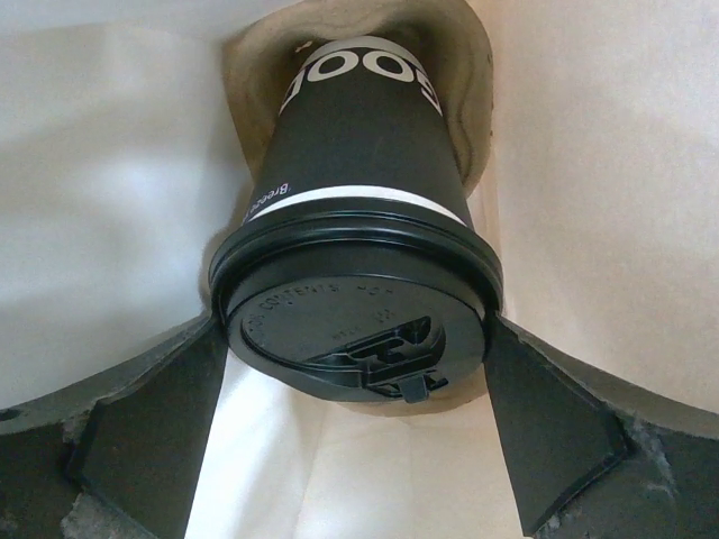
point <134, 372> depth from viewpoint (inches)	3.8
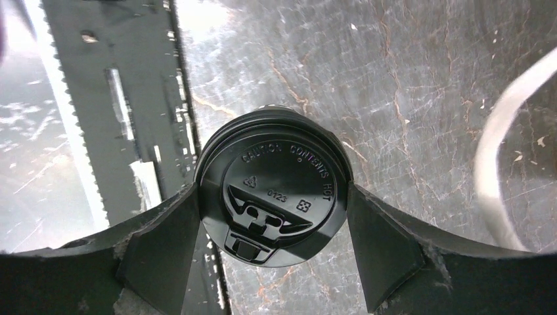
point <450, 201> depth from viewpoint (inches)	12.2
